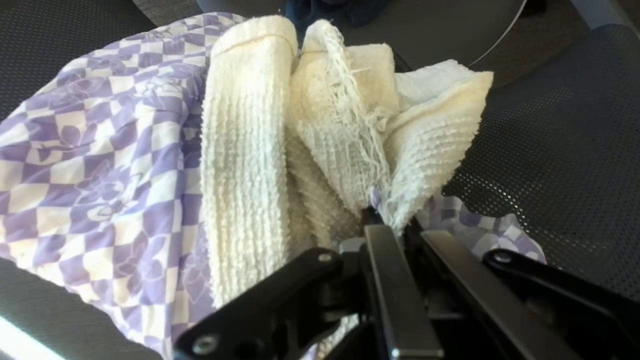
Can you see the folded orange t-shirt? No.
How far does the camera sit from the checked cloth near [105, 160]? About 19.2 cm.
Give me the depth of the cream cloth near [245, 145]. About 15.1 cm.
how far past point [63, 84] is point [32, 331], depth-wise About 148.9 cm.
